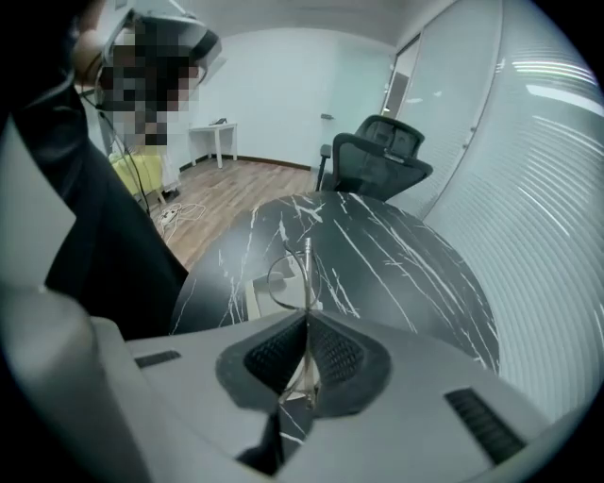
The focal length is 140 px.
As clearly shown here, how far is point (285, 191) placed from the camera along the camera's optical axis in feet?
5.742

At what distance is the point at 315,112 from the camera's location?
1798mm

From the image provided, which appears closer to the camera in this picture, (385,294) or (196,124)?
(385,294)

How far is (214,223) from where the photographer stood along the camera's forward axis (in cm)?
118.7

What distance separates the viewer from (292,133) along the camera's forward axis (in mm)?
2058

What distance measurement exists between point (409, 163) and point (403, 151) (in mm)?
65

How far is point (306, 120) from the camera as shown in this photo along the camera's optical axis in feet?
6.216

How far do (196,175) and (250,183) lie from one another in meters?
0.964

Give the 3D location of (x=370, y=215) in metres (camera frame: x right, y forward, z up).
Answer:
(0.205, 0.417, 0.073)

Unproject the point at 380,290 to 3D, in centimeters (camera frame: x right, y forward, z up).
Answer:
(14.3, 24.1, -9.6)

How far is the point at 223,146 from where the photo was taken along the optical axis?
2199 millimetres

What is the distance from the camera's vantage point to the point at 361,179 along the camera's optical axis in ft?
2.381

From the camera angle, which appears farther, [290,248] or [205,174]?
[205,174]

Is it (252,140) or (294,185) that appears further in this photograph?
(252,140)

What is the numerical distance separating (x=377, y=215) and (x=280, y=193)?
4.806ft

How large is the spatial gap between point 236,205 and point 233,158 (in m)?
1.624

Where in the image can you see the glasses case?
[259, 294]

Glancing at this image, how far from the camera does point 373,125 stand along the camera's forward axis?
48.8cm
